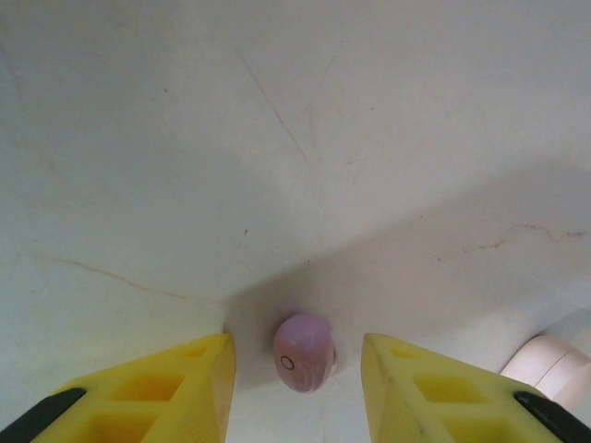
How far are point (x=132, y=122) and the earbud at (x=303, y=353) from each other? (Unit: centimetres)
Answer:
6.4 cm
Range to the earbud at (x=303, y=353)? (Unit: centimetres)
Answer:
8.9 cm
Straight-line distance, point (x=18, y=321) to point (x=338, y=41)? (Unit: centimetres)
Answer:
8.1 cm
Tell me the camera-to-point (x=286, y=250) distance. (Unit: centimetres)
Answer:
8.9 cm
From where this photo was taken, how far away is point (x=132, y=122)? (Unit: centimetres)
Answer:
6.1 cm
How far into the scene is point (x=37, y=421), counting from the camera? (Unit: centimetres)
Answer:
5.5 cm
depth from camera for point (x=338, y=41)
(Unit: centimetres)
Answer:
7.3 cm
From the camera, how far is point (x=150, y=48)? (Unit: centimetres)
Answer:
5.8 cm
